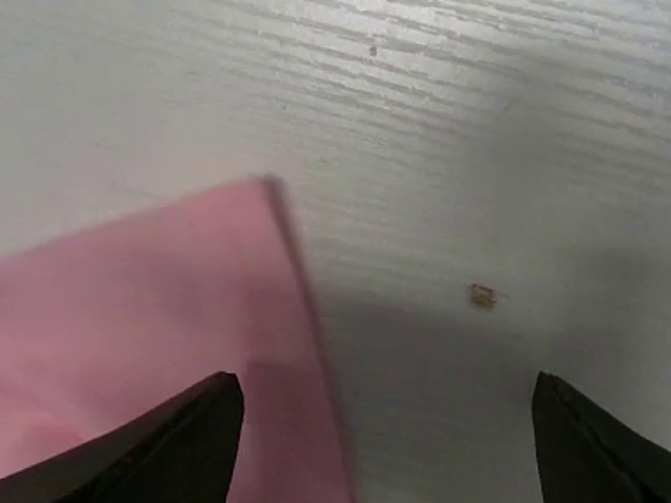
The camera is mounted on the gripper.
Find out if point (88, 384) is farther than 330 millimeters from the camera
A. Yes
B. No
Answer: B
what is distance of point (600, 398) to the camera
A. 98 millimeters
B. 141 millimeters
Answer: B
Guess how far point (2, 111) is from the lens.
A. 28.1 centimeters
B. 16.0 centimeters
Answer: B
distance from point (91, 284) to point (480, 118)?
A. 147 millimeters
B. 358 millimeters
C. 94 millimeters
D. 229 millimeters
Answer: C
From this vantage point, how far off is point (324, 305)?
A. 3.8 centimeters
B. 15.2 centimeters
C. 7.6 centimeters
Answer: B
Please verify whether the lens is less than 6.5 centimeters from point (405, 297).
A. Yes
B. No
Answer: B
